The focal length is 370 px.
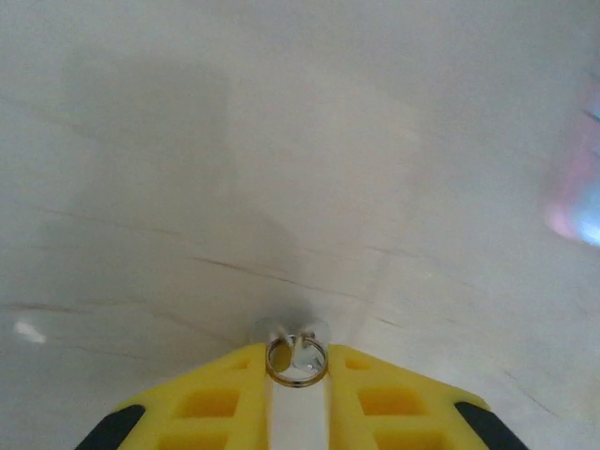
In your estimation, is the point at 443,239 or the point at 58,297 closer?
the point at 58,297

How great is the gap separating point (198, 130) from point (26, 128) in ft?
0.107

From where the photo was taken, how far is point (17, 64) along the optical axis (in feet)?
0.221

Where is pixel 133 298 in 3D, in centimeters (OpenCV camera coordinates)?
(-3.8, 1.7, 8.6)

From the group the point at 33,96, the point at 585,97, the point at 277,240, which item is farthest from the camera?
the point at 585,97

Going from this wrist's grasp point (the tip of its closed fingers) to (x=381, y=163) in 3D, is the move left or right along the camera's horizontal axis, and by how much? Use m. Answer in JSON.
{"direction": "right", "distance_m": 0.022}

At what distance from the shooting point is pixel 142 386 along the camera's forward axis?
0.093 m

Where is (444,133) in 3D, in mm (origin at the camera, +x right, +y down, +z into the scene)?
(42, -26, 103)

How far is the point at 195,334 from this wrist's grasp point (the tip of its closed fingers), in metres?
0.027

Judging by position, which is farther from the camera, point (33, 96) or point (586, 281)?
point (586, 281)

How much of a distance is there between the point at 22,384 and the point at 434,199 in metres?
0.115

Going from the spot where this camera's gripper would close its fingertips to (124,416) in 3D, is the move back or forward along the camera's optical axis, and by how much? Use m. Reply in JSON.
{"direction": "back", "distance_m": 0.032}

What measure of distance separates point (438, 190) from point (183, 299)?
3.02 inches

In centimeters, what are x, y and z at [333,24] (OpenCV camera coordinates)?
(0.9, -4.7, 8.4)

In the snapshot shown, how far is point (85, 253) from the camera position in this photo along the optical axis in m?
0.080

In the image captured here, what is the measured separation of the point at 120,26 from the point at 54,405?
8.6cm

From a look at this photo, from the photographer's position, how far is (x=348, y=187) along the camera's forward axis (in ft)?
0.319

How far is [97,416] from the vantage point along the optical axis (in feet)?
0.299

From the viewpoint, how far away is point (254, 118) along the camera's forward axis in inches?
3.32

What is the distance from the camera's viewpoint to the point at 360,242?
10.3 cm

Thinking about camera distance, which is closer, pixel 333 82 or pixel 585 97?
pixel 333 82

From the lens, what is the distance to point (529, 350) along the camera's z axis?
0.143 meters

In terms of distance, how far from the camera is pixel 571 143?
12.0 cm

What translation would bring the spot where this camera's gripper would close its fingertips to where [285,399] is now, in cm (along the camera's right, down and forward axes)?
(-0.4, 1.7, 1.7)

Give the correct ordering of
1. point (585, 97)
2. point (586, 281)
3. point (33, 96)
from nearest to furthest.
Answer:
1. point (33, 96)
2. point (585, 97)
3. point (586, 281)

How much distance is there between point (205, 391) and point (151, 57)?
0.067 m
